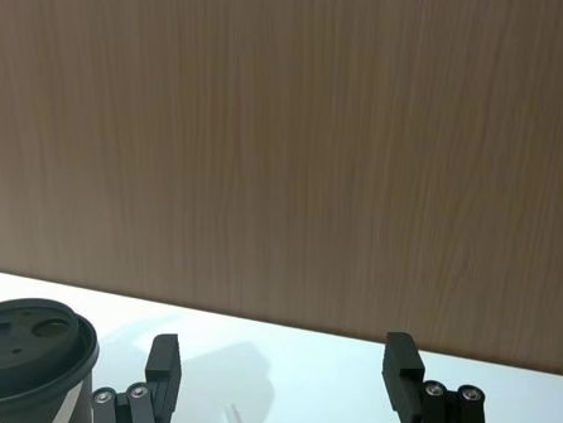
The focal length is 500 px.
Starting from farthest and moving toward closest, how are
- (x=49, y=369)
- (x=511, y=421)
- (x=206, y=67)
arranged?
(x=206, y=67) > (x=511, y=421) > (x=49, y=369)

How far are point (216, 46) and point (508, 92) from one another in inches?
8.68

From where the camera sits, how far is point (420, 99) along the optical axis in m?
0.38

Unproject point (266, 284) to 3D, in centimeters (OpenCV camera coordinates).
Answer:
(-1.4, 7.0, 46.8)

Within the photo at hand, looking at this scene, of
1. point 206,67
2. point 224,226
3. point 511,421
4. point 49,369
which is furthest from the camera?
point 224,226

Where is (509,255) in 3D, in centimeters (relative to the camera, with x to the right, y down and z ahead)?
(17.9, 3.5, 39.8)

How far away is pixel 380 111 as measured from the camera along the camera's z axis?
1.270 feet

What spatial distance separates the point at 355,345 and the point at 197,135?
0.766 feet

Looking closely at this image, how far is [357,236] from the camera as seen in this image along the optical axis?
427mm

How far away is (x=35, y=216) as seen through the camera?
51.5 cm

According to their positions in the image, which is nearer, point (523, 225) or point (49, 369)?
point (49, 369)

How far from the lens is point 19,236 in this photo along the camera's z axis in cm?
53.1

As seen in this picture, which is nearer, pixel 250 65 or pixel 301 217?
pixel 250 65

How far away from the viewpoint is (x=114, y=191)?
0.48 metres

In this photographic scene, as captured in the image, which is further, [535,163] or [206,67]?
[206,67]

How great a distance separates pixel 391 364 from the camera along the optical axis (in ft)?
0.54

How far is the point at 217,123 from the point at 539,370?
0.34 m

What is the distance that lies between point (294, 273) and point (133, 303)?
0.577 ft

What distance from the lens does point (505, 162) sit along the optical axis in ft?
1.23

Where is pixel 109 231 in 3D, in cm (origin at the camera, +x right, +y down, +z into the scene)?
(-17.6, 2.1, 49.6)

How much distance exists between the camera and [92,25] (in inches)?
16.67

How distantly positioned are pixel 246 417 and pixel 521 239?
0.25 meters

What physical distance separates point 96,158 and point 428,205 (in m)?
0.30
